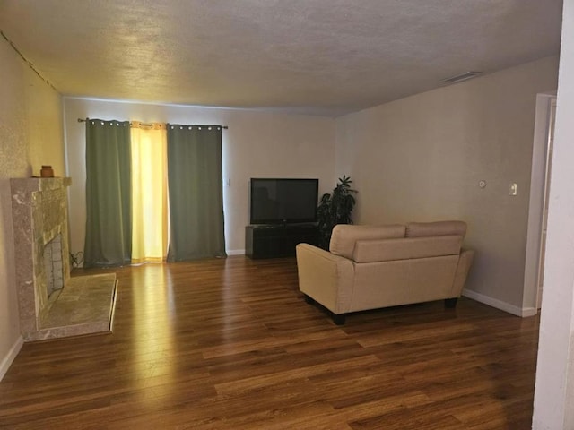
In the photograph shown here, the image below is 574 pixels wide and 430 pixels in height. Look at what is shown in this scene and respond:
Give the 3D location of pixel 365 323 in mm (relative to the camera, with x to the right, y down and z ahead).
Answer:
(726, 1008, 3543)

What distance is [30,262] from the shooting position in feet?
9.98

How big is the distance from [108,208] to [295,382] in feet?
14.2

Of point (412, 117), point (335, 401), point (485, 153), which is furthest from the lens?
point (412, 117)

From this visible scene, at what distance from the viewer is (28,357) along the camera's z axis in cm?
284

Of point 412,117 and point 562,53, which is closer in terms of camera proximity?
point 562,53

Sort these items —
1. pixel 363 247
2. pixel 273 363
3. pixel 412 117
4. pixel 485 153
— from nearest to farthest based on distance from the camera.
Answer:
pixel 273 363 → pixel 363 247 → pixel 485 153 → pixel 412 117

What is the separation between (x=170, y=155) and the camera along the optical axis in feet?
19.5

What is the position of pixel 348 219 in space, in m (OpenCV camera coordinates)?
(1.05, 0.07, 6.52)

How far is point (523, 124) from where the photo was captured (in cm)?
367

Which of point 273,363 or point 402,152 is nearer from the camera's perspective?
point 273,363

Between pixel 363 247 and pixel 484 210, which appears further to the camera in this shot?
pixel 484 210

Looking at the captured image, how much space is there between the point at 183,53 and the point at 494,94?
10.1 ft

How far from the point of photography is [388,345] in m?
3.09

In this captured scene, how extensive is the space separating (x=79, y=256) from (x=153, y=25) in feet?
13.6

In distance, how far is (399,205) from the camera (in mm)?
5406

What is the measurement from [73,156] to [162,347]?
150 inches

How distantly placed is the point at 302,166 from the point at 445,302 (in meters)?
3.71

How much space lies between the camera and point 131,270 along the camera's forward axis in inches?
214

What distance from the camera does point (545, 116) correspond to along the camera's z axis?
3.59 meters

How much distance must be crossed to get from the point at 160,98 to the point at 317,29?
130 inches

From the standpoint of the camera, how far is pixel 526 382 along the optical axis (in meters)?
2.53

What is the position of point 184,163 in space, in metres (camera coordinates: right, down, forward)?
(-1.62, -0.81, 6.04)
